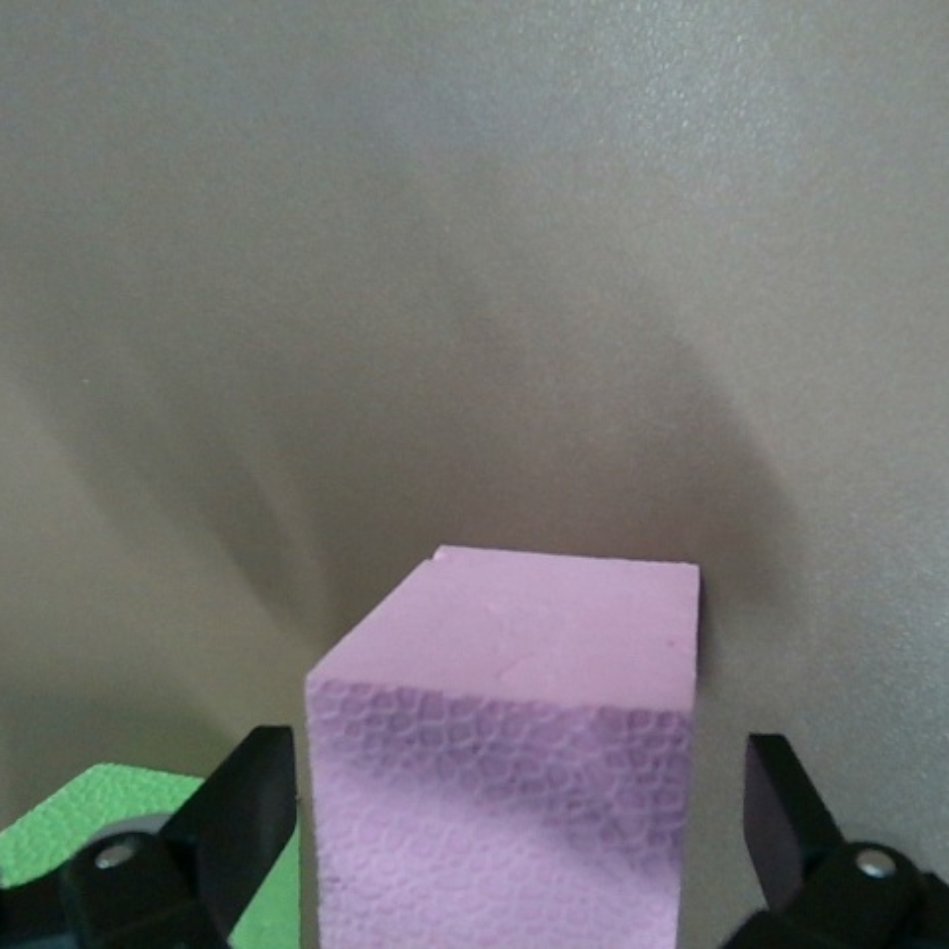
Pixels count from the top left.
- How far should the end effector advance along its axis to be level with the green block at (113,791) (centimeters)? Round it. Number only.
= 3
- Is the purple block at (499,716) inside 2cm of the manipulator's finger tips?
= No.
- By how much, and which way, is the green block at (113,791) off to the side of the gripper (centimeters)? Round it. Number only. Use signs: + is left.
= +11
